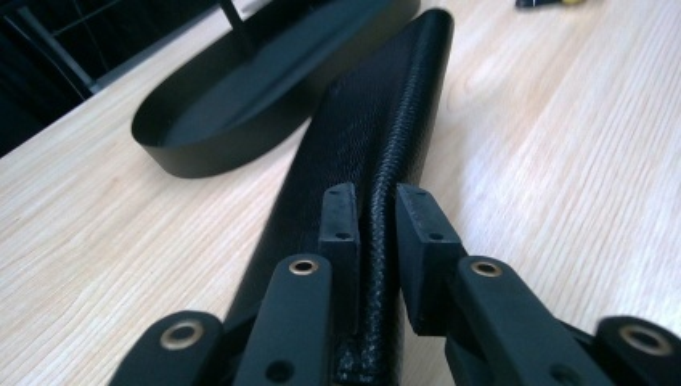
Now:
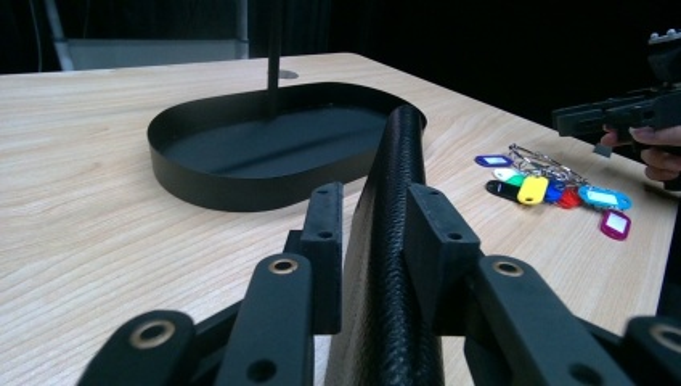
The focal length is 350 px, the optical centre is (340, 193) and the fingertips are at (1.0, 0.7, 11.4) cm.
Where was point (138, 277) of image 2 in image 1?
[169, 266]
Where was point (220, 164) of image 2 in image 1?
[217, 126]
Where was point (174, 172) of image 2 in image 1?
[174, 157]
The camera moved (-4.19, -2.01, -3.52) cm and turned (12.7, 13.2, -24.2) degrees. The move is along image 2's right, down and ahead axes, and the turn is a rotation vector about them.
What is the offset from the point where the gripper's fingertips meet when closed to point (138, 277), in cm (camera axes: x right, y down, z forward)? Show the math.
Match in image 1: (169, 266)
Lens distortion: small
Without the rotation = (169, 266) rotated by (-12.7, -13.2, 24.2) degrees = (4, 254)
Disparity in x = 4 - 138 = -134 px
Pixels from centre = 4 - 340 = -336 px
Depth = (focal length × move right - pixels from centre × move ahead) / disparity = (350 × (-4.19) - (-336) × (-3.52)) / (-134) = (-1466.5 - 1182.72) / (-134) = -2649.22 / (-134) = 19.8 cm
Right of the camera = (x - centre x) × depth / focal length = (138 - 340) × 19.8 / 350 = -11.4 cm
Down from the camera = (y - centre y) × depth / focal length = (277 - 193) × 19.8 / 350 = 4.8 cm
From the fingertips = (right, down, depth) - fingertips = (-11.4, 4.8, 19.8) - (1.0, 0.7, 11.4) = (-12.4, 4.1, 8.4) cm
Is that point where the fingertips would close? no
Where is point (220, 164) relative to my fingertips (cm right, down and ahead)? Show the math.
Match in image 1: (217, 126)
Lens distortion: small
Without the rotation = (217, 126) rotated by (-12.7, -13.2, 24.2) degrees = (152, 135)
Disparity in x = 152 - 220 = -68 px
Pixels from centre = 152 - 340 = -188 px
Depth = (focal length × move right - pixels from centre × move ahead) / disparity = (350 × (-4.19) - (-188) × (-3.52)) / (-68) = (-1466.5 - 661.76) / (-68) = -2128.26 / (-68) = 31.3 cm
Right of the camera = (x - centre x) × depth / focal length = (220 - 340) × 31.3 / 350 = -10.7 cm
Down from the camera = (y - centre y) × depth / focal length = (164 - 193) × 31.3 / 350 = -2.6 cm
From the fingertips = (right, down, depth) - fingertips = (-10.7, -2.6, 31.3) - (1.0, 0.7, 11.4) = (-11.7, -3.3, 19.9) cm
Is that point where the fingertips would close? no
